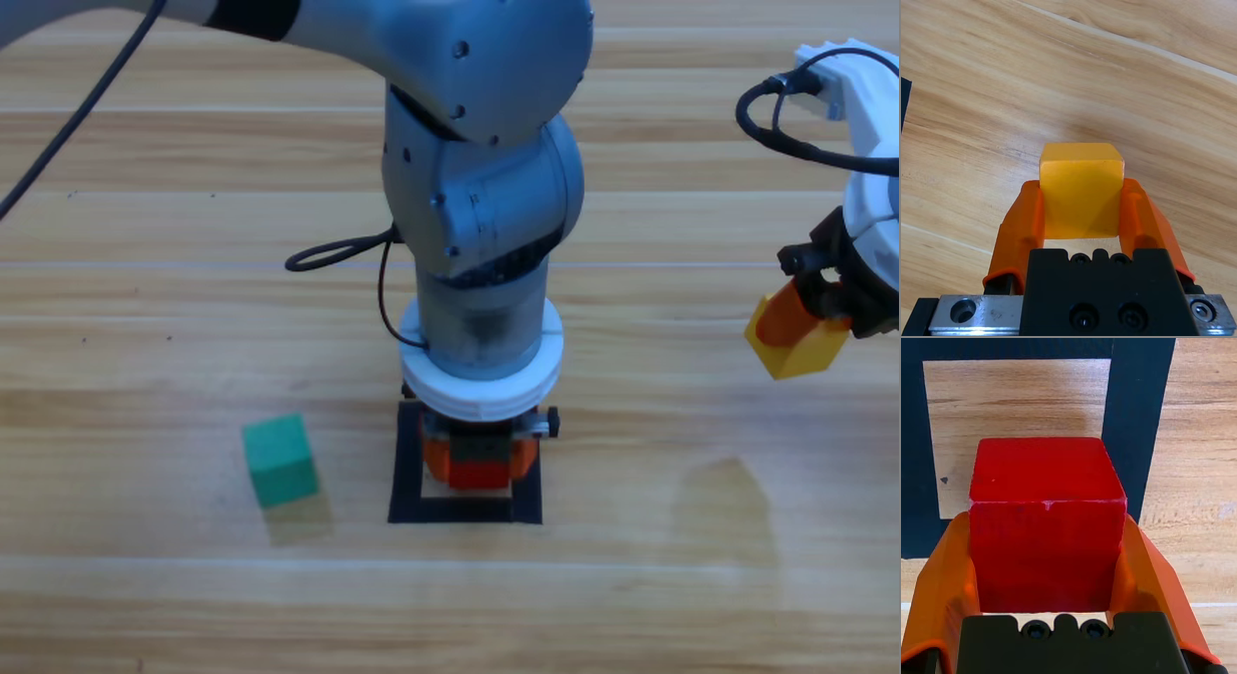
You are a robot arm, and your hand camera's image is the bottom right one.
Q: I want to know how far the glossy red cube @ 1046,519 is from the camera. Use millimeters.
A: 104 mm
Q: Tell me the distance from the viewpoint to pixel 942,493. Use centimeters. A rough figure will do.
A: 15 cm
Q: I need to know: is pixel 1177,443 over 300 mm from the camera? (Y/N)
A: N
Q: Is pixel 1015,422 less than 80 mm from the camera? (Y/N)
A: N
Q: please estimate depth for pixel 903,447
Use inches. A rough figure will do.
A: 5 in
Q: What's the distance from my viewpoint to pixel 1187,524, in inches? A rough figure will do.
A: 7 in
